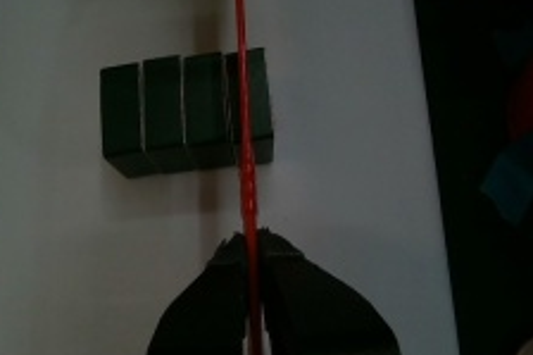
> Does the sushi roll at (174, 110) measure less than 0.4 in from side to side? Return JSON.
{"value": false}
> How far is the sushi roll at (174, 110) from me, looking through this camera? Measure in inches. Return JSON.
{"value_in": 7.3}
